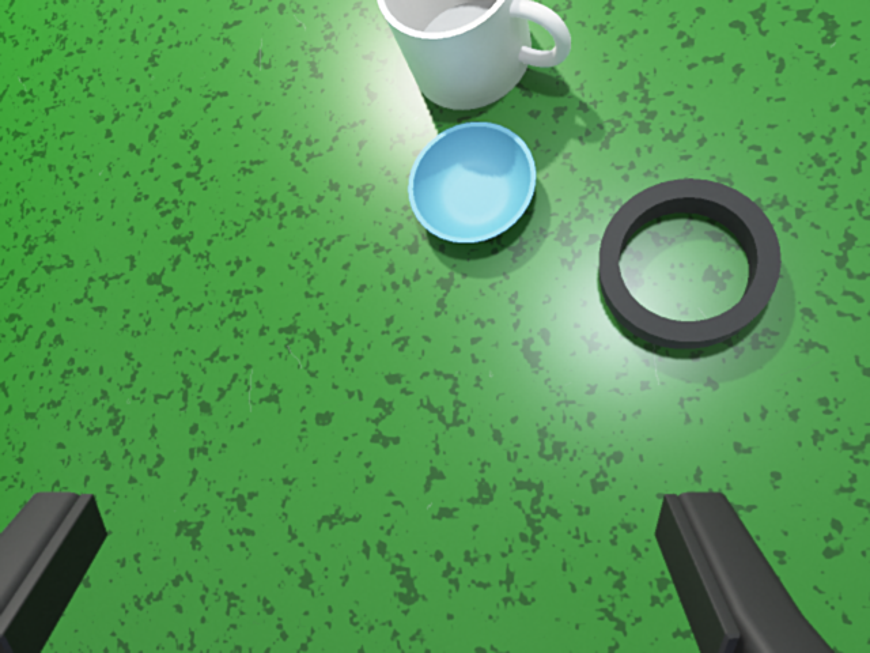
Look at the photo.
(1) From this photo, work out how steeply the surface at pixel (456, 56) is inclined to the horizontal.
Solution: 90 degrees
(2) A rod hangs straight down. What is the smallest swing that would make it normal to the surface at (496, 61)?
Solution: 90 degrees
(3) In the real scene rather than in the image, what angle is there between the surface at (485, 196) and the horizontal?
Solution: 0 degrees
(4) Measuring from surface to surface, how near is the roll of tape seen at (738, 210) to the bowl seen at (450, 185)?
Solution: 0.051 m
